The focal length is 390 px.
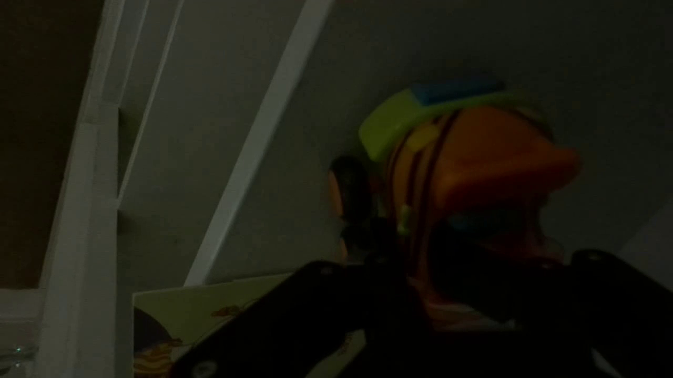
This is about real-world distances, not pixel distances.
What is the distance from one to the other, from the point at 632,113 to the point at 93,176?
1.864ft

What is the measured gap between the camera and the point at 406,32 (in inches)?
5.71

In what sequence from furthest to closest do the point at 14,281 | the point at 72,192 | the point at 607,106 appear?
the point at 14,281, the point at 72,192, the point at 607,106

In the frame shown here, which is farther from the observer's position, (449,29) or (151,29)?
(151,29)

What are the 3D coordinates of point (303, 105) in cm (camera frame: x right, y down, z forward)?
(-1.3, -3.3, 14.7)

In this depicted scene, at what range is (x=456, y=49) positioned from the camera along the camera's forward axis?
157mm

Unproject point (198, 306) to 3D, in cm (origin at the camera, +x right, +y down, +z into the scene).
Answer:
(-6.6, 5.4, 18.2)

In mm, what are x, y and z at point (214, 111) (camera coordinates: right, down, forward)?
(-136, -88, 423)

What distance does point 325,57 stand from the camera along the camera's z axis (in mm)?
139

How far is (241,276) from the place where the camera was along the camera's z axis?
0.612ft

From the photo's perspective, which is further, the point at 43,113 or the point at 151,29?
the point at 43,113

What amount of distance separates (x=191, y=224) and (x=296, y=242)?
0.35 meters

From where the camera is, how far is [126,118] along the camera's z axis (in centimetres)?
65.4

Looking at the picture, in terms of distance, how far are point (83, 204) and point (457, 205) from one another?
1.542 ft

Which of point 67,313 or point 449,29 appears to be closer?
point 449,29

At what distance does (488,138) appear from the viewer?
13.2 centimetres

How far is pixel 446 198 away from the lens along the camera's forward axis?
0.422 ft

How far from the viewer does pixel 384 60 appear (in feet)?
0.49

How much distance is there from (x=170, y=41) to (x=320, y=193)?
0.949ft

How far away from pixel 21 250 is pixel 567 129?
103.2cm

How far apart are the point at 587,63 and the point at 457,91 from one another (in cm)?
9.9

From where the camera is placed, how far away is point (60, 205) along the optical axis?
78.7 centimetres

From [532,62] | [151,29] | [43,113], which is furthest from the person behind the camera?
[43,113]
